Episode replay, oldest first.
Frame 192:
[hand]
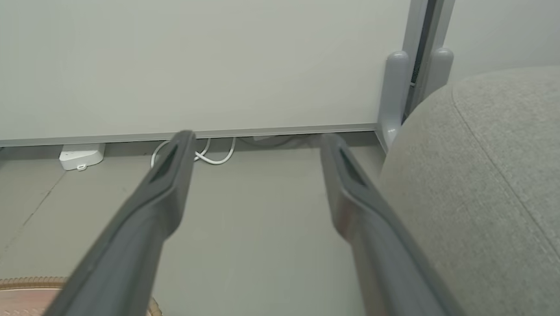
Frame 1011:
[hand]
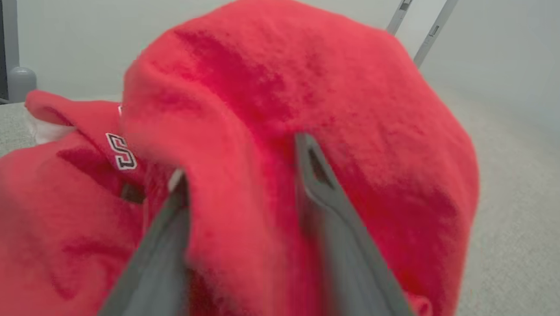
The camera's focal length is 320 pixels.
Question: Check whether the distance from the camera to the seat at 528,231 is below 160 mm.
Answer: No

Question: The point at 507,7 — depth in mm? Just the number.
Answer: 906

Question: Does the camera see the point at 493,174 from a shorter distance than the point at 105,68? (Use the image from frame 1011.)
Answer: Yes

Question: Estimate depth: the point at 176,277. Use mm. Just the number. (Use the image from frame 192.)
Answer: 534

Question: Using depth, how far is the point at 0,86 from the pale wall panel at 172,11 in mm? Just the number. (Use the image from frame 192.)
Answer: 424

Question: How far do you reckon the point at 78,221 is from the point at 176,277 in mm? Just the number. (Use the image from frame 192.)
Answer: 257

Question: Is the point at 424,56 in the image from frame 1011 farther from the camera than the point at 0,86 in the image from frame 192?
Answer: Yes

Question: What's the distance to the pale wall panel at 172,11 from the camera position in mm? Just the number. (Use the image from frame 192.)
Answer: 514

